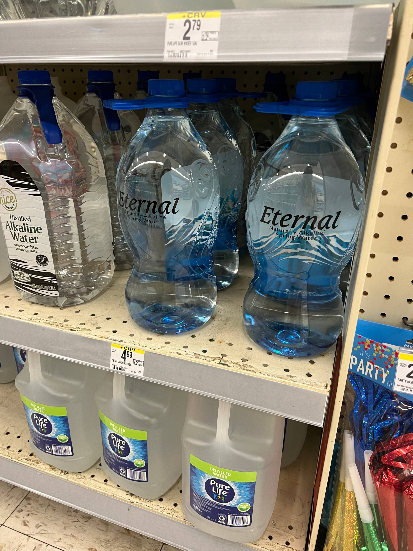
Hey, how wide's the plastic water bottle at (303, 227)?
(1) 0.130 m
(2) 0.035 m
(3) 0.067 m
(1)
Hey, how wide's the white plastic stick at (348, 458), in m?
0.013 m
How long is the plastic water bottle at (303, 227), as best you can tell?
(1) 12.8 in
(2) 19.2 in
(1)
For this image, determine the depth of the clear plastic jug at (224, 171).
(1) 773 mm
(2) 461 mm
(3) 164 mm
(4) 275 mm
(1)
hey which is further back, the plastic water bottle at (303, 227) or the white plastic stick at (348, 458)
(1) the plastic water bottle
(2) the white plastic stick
(2)
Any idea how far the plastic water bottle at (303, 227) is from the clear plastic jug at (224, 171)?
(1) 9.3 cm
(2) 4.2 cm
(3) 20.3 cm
(3)
